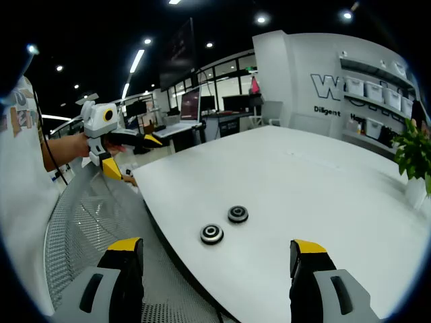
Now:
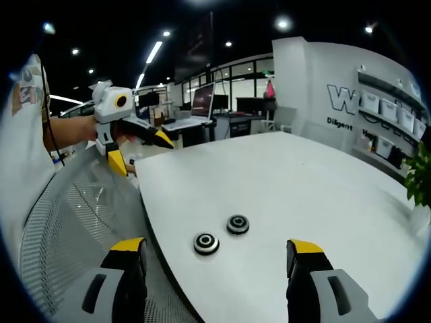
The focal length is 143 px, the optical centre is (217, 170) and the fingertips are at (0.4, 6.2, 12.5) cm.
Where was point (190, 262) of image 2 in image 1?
[200, 253]
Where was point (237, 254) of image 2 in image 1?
[240, 242]
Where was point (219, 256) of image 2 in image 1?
[224, 244]
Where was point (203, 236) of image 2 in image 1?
[209, 228]
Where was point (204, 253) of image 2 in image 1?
[210, 243]
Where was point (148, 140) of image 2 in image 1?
[138, 146]
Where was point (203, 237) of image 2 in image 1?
[209, 228]
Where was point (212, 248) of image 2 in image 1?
[217, 238]
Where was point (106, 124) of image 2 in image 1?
[97, 138]
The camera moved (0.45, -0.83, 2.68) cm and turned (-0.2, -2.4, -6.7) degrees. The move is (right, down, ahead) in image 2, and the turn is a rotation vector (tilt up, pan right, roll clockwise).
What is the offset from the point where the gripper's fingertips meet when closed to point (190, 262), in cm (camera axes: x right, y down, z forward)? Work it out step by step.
Same point in image 1: (200, 253)
Lens distortion: too large to triangulate
Depth by eye ~ 19.5 cm
Right of the camera ~ -4.3 cm
Down from the camera ~ 15.0 cm
Offset = (right, down, depth) - fingertips = (-4.3, 15.0, 19.5) - (0.4, 6.2, 12.5) = (-4.7, 8.8, 7.0) cm
Would closing now pinch that exact spot? no
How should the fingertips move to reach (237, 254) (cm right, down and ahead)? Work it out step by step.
Same point in image 1: (240, 242)
Lens distortion: too large to triangulate
Depth by eye ~ 20.9 cm
Right of the camera ~ 3.4 cm
Down from the camera ~ 14.1 cm
Offset = (right, down, depth) - fingertips = (3.4, 14.1, 20.9) - (0.4, 6.2, 12.5) = (3.0, 7.9, 8.4) cm
Would closing now pinch that exact spot? no
